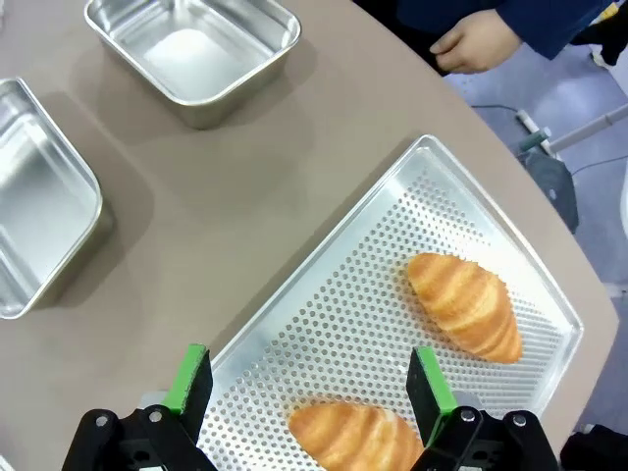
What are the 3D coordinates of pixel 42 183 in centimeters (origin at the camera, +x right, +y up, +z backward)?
(-23.6, 5.1, -24.3)

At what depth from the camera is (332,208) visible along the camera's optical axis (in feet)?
0.965

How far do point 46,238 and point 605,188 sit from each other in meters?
2.325

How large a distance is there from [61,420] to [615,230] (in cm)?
236.1

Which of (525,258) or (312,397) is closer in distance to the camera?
(312,397)

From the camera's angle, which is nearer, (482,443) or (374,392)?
(482,443)

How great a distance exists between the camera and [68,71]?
0.261m

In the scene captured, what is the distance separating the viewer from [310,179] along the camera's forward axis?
29.4cm

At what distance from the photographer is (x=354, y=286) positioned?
28.8cm

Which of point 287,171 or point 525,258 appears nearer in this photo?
point 287,171

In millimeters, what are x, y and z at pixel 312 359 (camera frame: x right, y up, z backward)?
(-2, -93, -273)

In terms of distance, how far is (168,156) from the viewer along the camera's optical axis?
0.273 meters

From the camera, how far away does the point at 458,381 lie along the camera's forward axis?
0.971 feet

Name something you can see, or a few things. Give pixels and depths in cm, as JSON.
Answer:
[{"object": "perforated metal tray", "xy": [334, 293], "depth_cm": 28.4}]

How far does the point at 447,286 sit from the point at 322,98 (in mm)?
196

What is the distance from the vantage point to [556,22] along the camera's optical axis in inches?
12.13

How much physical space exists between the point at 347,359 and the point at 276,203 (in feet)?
0.458

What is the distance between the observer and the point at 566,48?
68.28 inches
